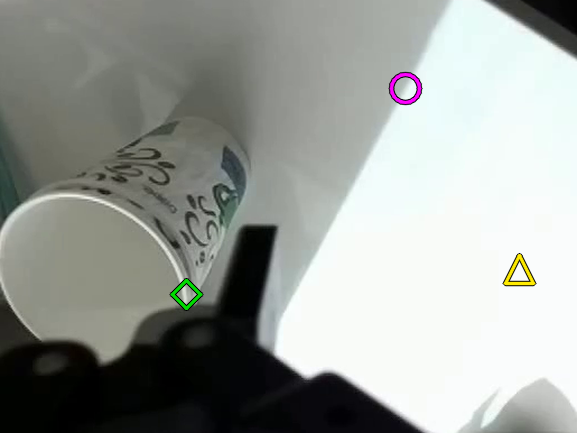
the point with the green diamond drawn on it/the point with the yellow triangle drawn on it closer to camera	The point with the green diamond drawn on it
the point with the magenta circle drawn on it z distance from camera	41 centimetres
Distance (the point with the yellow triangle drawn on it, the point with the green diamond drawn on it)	19 centimetres
